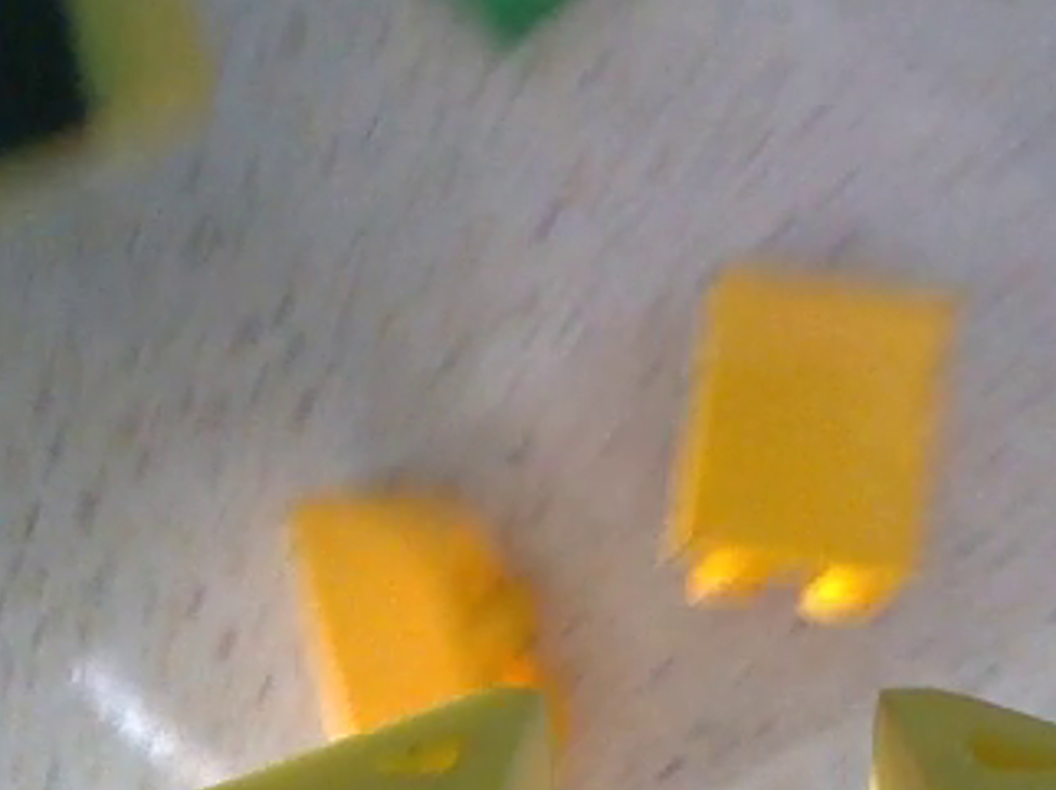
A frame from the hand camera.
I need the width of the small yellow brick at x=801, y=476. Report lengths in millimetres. About 31 millimetres.
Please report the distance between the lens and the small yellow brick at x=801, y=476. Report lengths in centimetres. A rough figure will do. I'd say 16 centimetres.
